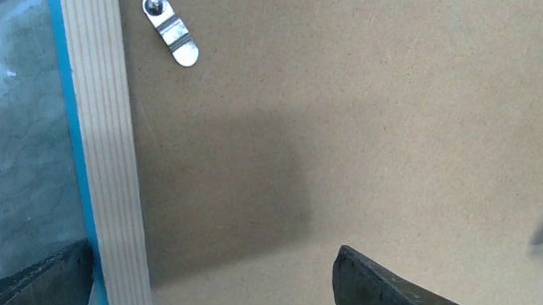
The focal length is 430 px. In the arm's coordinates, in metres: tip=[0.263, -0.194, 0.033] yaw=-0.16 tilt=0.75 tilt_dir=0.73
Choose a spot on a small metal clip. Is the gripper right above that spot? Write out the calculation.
Small metal clip: at (164, 19)
Going straight down, the gripper lands at: (195, 238)
Offset right in the image ≈ -0.010 m
Offset up in the image ≈ 0.074 m
Image right, in the arm's axes = (cos(yaw), sin(yaw)) = (cos(-0.16), sin(-0.16)) = (0.987, -0.159)
Image up, in the arm's axes = (-sin(yaw), cos(yaw)) = (0.159, 0.987)
Move = offset right × image right + offset up × image up = -0.010 × (0.987, -0.159) + 0.074 × (0.159, 0.987) = (0.002, 0.075) m
New position = tip + move = (0.263, -0.194) + (0.002, 0.075) = (0.265, -0.119) m
Distance to move = √(0.002² + 0.075²) = 0.075 m
Lined up (within 0.02 m)? 0.075 ≥ 0.02, so no
